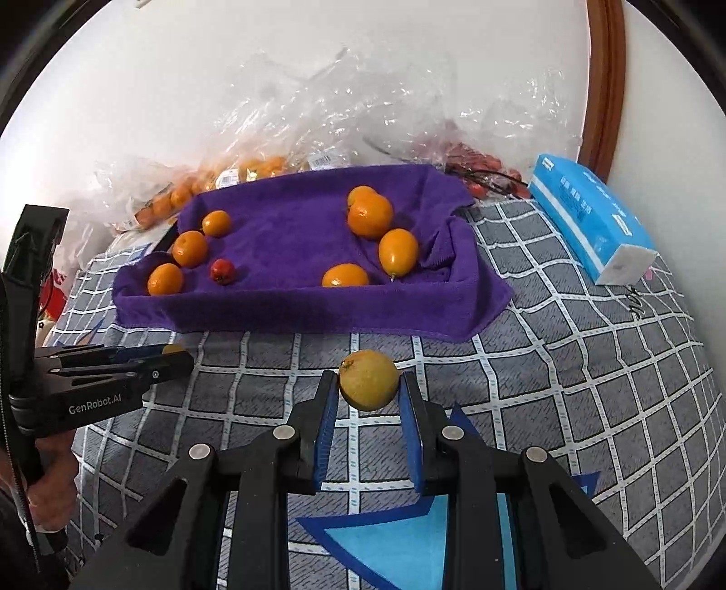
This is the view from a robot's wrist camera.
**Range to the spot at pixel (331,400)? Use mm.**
96 millimetres

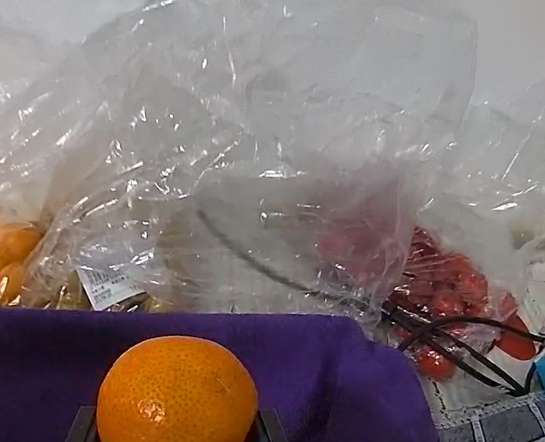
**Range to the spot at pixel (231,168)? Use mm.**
213 millimetres

